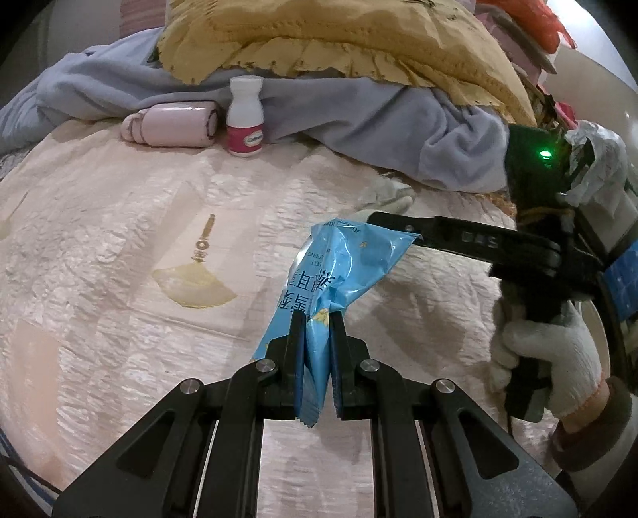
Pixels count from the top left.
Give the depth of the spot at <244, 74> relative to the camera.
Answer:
9.4 inches.
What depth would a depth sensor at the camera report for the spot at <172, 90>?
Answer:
9.7 inches.
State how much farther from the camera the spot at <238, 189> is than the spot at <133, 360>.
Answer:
4.8 inches.
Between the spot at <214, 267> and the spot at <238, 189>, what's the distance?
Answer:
4.0 inches.
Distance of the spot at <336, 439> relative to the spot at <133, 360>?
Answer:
6.1 inches.
